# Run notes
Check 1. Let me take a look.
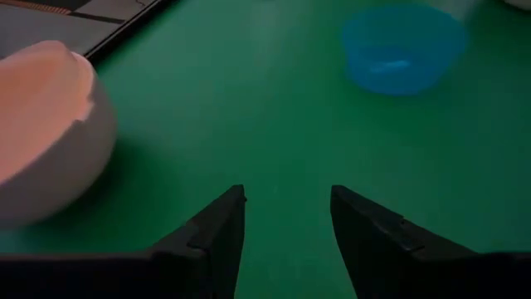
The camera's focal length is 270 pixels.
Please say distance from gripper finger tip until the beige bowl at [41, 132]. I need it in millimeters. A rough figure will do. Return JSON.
{"answer_mm": 215}

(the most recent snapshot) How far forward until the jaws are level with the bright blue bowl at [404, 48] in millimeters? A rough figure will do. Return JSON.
{"answer_mm": 256}

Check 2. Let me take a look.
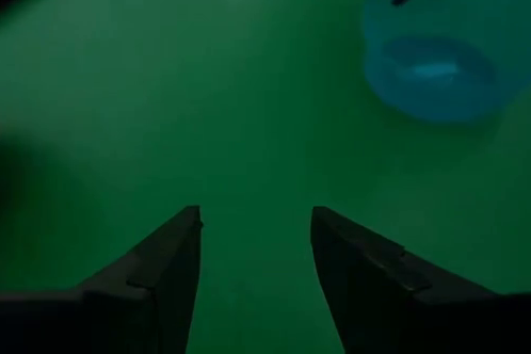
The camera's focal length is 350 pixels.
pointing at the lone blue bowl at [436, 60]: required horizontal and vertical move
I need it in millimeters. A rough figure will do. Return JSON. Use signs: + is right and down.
{"right_mm": 152, "down_mm": -41}

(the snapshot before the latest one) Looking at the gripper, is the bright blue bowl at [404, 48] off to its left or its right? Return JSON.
{"answer": "right"}

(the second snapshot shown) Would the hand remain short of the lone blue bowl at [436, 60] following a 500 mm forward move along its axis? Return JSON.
{"answer": false}

